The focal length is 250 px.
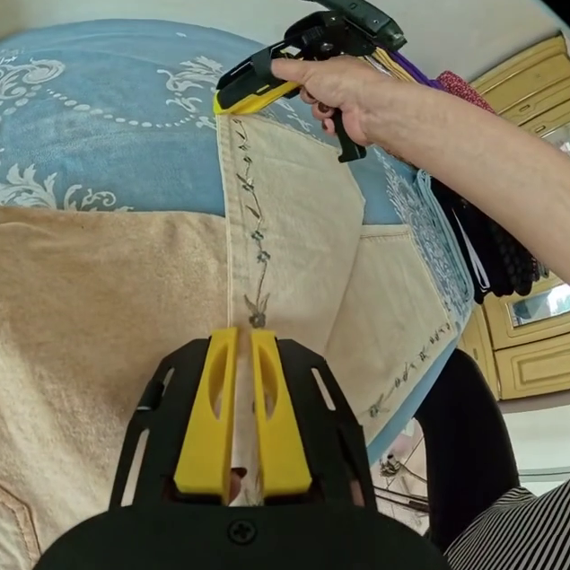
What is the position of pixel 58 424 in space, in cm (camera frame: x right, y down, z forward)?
(-15.3, 8.7, 10.8)

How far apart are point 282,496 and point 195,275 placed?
224 mm

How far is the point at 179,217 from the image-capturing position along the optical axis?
0.862ft

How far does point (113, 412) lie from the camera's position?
0.448 feet

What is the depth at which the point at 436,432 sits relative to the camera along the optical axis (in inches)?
21.48

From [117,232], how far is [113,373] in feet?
0.45

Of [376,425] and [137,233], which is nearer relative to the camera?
[137,233]

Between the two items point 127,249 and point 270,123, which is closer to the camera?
point 127,249

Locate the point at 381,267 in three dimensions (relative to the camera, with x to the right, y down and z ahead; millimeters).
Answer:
(185, -39, 478)

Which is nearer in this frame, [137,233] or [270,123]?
[137,233]

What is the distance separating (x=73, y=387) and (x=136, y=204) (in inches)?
8.48

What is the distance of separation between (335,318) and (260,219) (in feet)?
0.54

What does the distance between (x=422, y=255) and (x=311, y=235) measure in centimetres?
43.2

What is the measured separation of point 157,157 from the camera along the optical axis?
30.4 cm

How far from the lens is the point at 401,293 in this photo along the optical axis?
0.49m

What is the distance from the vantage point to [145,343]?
7.19 inches

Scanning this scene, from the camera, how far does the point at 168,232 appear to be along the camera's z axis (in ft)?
0.81

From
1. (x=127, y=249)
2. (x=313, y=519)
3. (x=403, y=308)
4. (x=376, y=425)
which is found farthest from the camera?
(x=403, y=308)

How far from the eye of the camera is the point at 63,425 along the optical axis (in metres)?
0.11

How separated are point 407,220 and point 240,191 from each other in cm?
54.4

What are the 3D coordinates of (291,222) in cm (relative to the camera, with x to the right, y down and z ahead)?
(1.1, -9.2, 37.4)

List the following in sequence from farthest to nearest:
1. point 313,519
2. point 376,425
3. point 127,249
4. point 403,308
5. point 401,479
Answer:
point 401,479 → point 403,308 → point 376,425 → point 127,249 → point 313,519

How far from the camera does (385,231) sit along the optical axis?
560mm
